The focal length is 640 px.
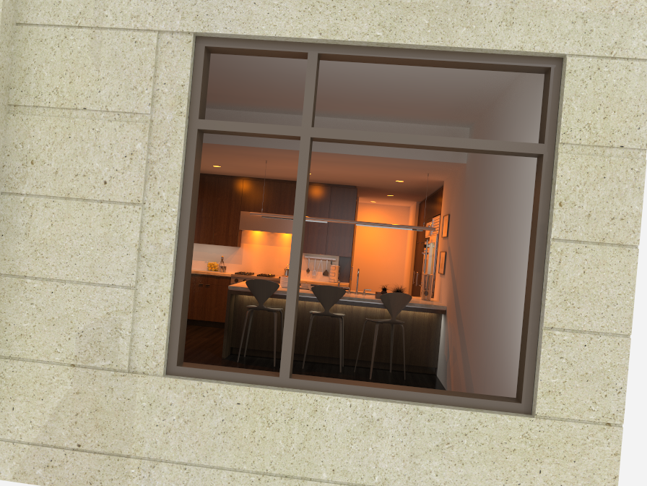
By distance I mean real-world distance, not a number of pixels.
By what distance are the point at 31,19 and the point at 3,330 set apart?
2044 mm

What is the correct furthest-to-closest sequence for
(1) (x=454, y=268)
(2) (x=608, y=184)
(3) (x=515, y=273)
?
(1) (x=454, y=268)
(3) (x=515, y=273)
(2) (x=608, y=184)

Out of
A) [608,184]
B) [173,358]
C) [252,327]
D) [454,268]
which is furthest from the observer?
[252,327]

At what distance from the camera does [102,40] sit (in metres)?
4.12

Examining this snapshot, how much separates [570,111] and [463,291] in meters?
3.14

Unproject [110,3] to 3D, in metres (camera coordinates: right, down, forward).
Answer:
(-1.38, -1.54, 4.12)

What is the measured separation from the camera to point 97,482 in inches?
160

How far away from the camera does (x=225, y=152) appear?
8122 mm

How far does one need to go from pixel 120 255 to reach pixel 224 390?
1.09 metres

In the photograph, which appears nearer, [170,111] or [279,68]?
[170,111]

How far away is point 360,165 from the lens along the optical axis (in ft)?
27.1

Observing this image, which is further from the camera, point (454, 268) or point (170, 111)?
point (454, 268)

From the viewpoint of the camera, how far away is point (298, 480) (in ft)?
13.0

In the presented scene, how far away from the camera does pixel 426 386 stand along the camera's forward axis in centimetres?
743

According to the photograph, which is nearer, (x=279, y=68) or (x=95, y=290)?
(x=95, y=290)

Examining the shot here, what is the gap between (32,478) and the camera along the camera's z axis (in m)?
4.12

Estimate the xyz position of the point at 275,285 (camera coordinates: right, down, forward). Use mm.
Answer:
(-583, 512, 7750)

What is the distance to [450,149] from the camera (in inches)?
161

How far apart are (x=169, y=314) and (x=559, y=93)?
280cm

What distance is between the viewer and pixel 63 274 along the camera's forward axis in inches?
162

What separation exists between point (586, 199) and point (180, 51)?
2.68 meters

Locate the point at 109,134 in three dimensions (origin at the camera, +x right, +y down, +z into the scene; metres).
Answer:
(-1.38, -0.70, 4.10)

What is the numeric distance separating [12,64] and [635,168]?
3.99m
